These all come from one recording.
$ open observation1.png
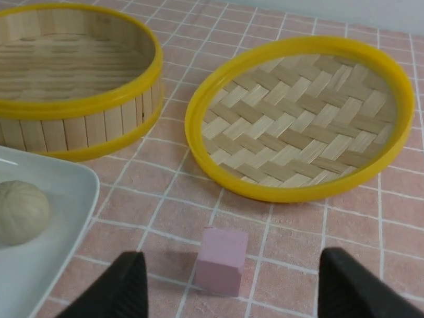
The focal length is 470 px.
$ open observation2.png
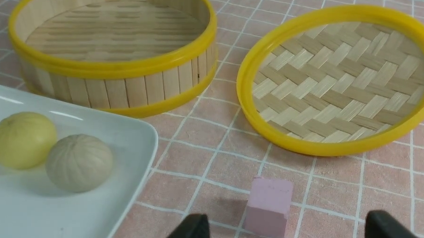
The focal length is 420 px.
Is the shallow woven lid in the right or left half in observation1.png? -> right
